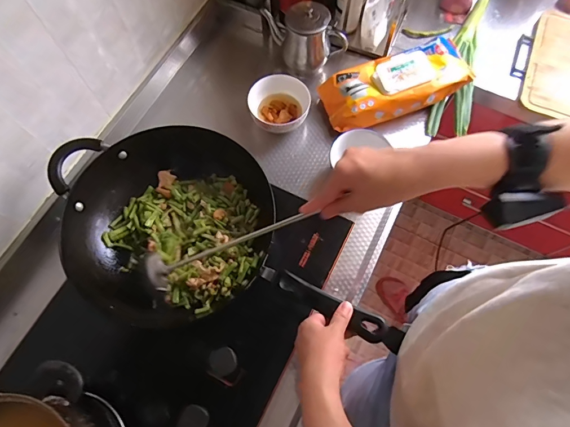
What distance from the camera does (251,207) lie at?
61.4 centimetres

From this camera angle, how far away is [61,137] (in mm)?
647

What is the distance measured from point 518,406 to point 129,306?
1.635 ft

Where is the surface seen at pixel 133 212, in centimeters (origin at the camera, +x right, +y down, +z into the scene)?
(-26.1, -0.2, 62.8)

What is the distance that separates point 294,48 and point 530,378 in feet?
2.408

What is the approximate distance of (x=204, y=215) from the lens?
0.613m

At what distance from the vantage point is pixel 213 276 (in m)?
0.567

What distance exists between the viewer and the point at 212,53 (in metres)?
0.990

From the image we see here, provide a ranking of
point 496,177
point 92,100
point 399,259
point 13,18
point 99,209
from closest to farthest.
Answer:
1. point 496,177
2. point 13,18
3. point 99,209
4. point 92,100
5. point 399,259

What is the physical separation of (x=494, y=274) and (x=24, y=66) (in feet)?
2.295

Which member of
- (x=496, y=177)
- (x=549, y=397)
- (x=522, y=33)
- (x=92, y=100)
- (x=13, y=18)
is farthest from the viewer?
(x=522, y=33)

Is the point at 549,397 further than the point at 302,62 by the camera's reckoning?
No

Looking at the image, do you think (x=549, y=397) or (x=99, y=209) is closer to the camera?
(x=549, y=397)

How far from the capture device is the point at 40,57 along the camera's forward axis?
1.832 ft

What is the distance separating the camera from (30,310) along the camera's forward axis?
0.663 m

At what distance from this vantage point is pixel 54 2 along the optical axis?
1.787ft

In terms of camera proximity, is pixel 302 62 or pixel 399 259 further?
pixel 399 259

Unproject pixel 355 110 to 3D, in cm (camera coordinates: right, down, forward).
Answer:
(13.9, -20.4, 73.5)

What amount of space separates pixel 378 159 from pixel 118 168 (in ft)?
1.476

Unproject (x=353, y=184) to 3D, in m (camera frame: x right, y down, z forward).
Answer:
(0.074, -0.031, 0.400)

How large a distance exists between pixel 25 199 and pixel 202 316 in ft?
1.325

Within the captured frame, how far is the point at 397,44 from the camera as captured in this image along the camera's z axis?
35.35 inches

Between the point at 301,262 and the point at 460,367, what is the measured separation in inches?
15.10
